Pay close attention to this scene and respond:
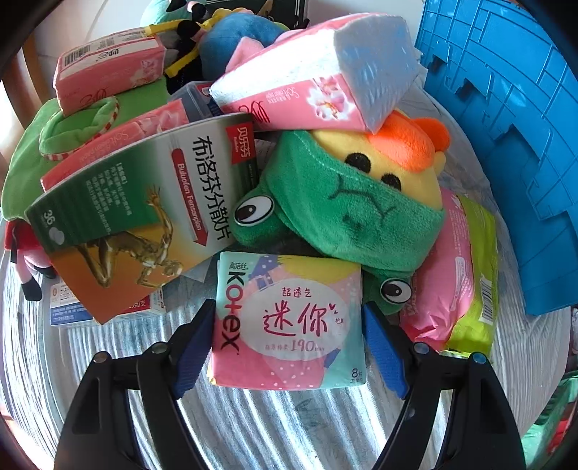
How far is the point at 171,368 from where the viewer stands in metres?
0.065

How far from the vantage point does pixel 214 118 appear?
0.363 ft

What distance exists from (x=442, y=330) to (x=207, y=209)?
0.573ft

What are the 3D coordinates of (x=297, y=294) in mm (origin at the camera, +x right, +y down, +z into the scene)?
(4, 24, 108)

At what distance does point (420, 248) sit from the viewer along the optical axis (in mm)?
111

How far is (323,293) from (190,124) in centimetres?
11.9

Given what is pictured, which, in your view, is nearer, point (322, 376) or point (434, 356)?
point (434, 356)

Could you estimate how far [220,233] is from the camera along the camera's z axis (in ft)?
0.468

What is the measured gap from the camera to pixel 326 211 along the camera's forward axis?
10.3cm

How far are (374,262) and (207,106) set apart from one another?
0.177 meters

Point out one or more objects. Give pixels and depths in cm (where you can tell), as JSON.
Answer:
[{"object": "green medicine box", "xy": [145, 203], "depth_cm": 10.0}, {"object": "pink tissue pack", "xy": [311, 83], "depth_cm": 7.8}, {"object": "blue container", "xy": [506, 127]}, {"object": "pastel Kotex pad packet", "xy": [289, 318], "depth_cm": 10.3}, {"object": "green frog plush", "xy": [347, 217], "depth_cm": 9.9}]

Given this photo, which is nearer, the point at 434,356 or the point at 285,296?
the point at 434,356

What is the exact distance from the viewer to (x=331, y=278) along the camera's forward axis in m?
0.114

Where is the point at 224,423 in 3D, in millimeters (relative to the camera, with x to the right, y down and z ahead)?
(-44, 123, 112)

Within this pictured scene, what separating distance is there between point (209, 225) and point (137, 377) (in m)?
0.100

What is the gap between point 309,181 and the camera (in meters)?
0.105

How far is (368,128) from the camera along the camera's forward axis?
8.2 centimetres

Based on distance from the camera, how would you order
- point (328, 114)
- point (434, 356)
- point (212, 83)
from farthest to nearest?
point (212, 83) > point (328, 114) > point (434, 356)
